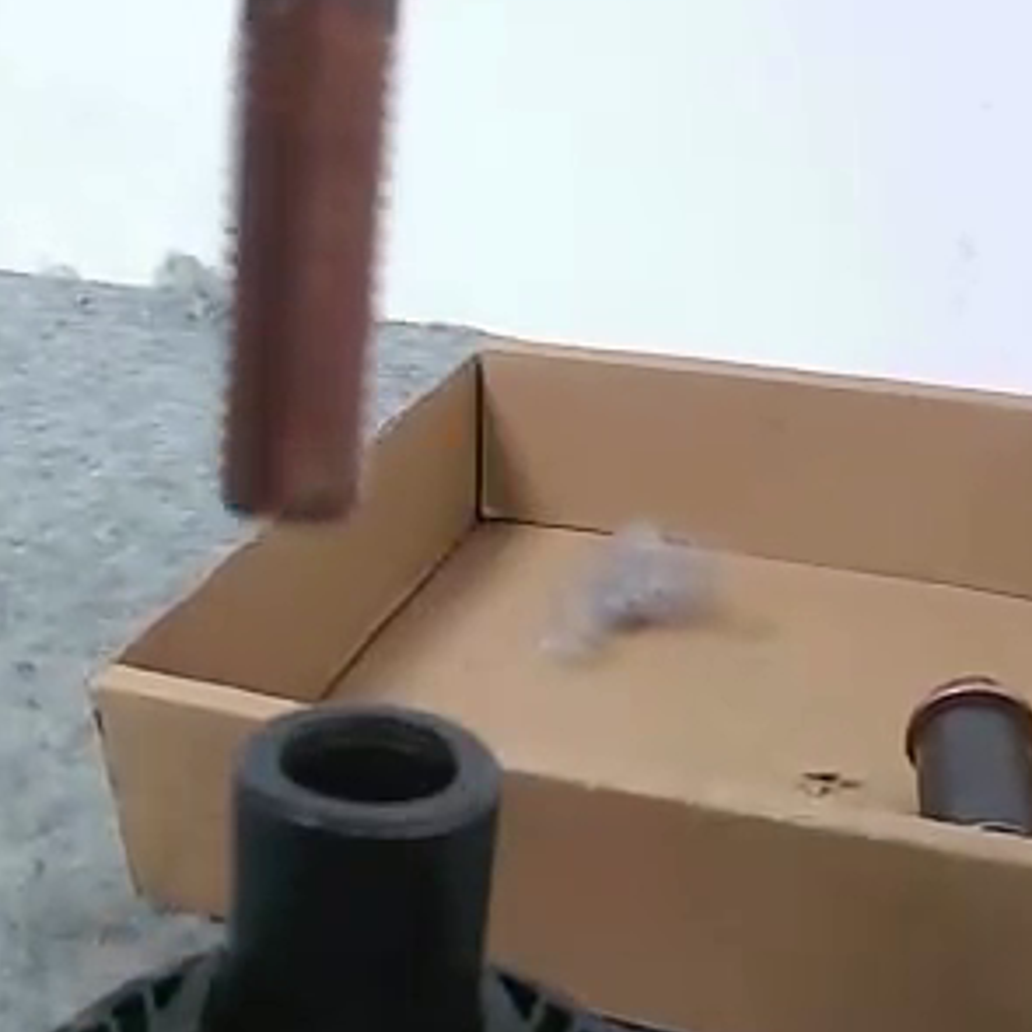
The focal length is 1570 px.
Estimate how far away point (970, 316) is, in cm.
40.6
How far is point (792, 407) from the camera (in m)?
0.316
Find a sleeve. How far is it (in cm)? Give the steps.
Location: (362, 935)
Edge pixels: (221, 964), (483, 982)
Size in pixels = sqrt((483 - 221)^2 + (982 - 964)^2) = 263 px
Physical size ≈ 1.9 cm
Distance = focal length * physical size / size in pixels = 1570 * 1.9 / 263 = 11.3 cm
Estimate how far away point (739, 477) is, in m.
0.326
